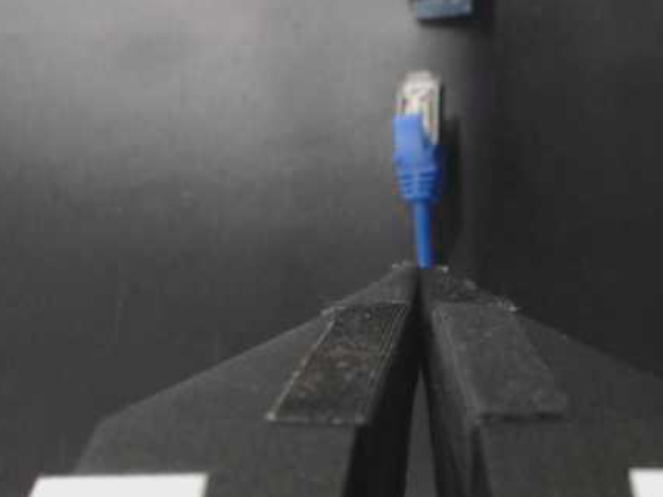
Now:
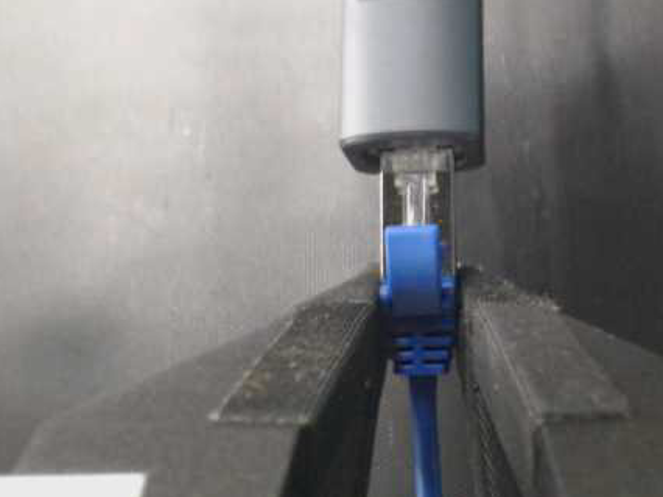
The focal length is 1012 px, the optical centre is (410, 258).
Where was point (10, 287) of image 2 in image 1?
[105, 0]
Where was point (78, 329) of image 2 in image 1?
[162, 35]
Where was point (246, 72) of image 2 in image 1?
out of view
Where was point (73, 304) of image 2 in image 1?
[158, 15]
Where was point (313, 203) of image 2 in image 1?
out of view
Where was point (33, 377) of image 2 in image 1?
[126, 71]
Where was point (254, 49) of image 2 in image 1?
out of view
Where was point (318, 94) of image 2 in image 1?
out of view
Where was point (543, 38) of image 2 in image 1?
out of view
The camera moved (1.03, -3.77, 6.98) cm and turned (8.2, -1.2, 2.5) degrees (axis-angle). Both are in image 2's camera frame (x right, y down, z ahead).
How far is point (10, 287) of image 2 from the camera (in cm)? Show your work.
Match in image 1: (105, 0)
Lens distortion: small
Without the rotation = (105, 0) rotated by (-8.2, 1.2, -2.5) degrees = (128, 163)
Shift in y = 163 - 287 = -124 px
Pixels from centre = 163 - 258 = -95 px
Depth = (focal length · move down - pixels from centre · move ahead) / shift = (1012 · (-3.77) - (-95) · 6.98) / (-124) = (-3815.24 - (-663.1)) / (-124) = -3152.14 / (-124) = 25.4 cm
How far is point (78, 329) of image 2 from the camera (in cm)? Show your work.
Match in image 1: (162, 35)
Lens distortion: small
Without the rotation = (162, 35) rotated by (-8.2, 1.2, -2.5) degrees = (183, 194)
Shift in y = 194 - 329 = -135 px
Pixels from centre = 194 - 258 = -64 px
Depth = (focal length · move down - pixels from centre · move ahead) / shift = (1012 · (-3.77) - (-64) · 6.98) / (-135) = (-3815.24 - (-446.72)) / (-135) = -3368.52 / (-135) = 25.0 cm
